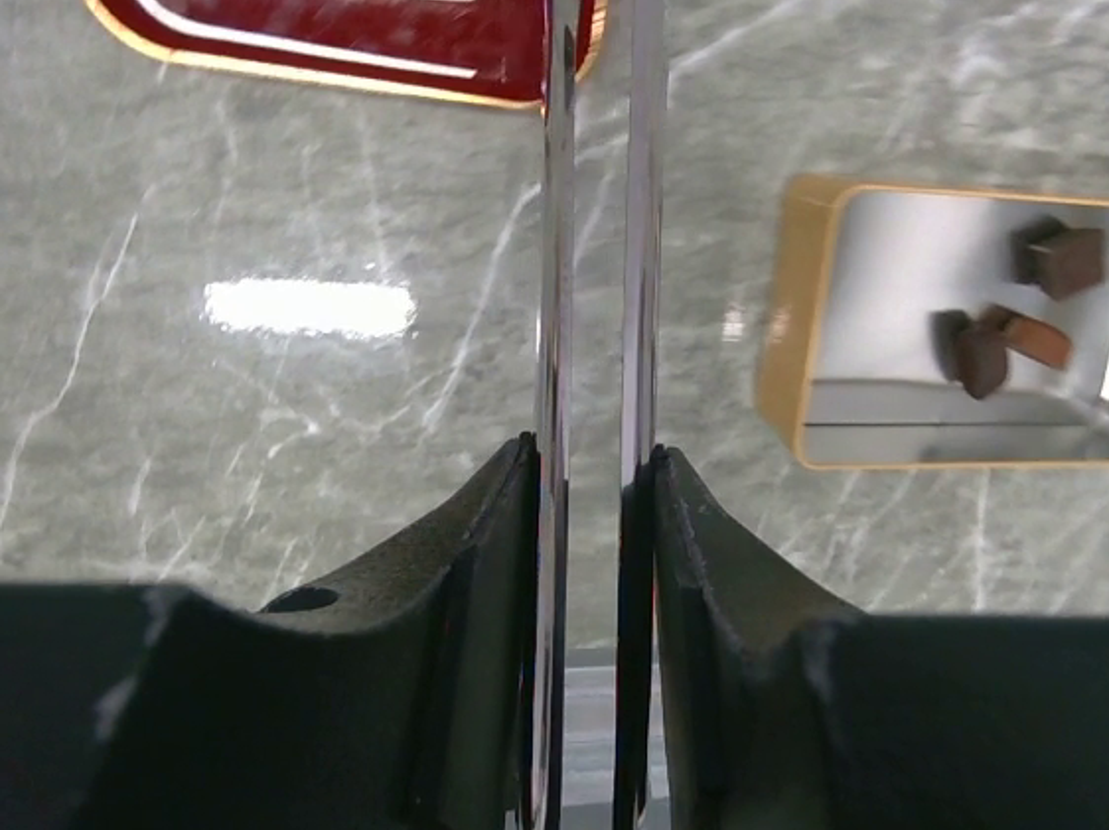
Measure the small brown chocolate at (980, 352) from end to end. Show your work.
Actual size: about 3.4 cm
Edges: (980, 324), (980, 399)
Size in the image = 399 - 324 = 75 px
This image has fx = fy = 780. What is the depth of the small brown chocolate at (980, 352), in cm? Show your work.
Distance = focal length * actual size / size in the image = 780 * 3.4 / 75 = 35.4 cm
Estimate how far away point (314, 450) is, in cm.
32.4
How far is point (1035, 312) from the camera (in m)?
0.365
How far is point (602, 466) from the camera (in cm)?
35.2
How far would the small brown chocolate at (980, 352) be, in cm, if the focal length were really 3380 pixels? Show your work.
Distance = focal length * actual size / size in the image = 3380 * 3.4 / 75 = 153.2 cm
